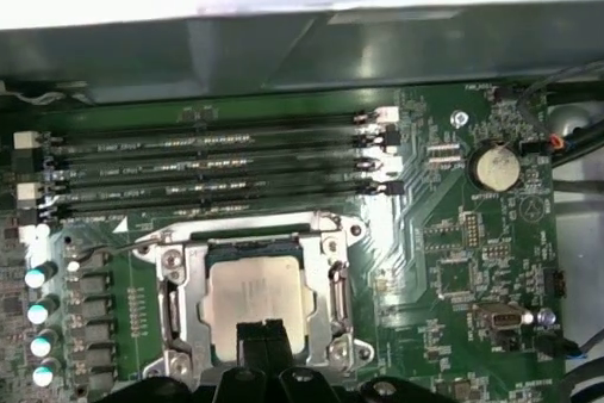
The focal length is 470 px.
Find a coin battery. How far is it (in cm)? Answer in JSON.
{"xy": [494, 163], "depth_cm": 21.1}
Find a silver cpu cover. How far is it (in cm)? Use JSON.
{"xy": [338, 286], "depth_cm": 20.6}
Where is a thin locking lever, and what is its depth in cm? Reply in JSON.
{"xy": [226, 228], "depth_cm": 20.6}
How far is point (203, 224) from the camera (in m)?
0.206
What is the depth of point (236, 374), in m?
0.110
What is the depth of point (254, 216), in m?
0.207
